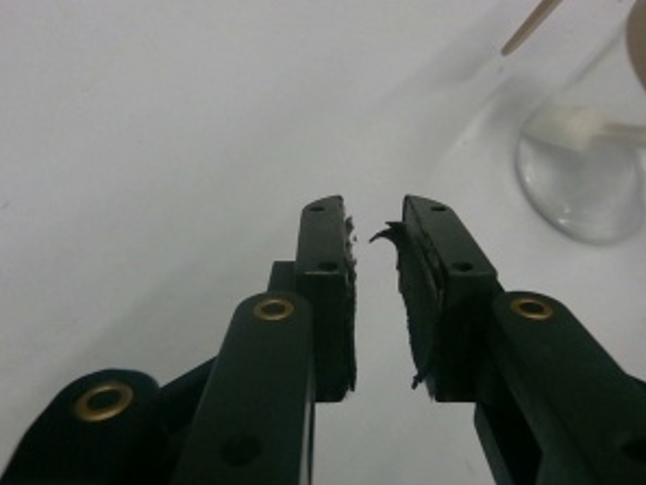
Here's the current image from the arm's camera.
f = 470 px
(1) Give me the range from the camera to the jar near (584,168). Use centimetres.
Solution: 22.6
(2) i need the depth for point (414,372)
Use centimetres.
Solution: 18.3
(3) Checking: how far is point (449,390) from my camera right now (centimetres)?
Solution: 8.7
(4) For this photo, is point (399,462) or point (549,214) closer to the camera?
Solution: point (399,462)
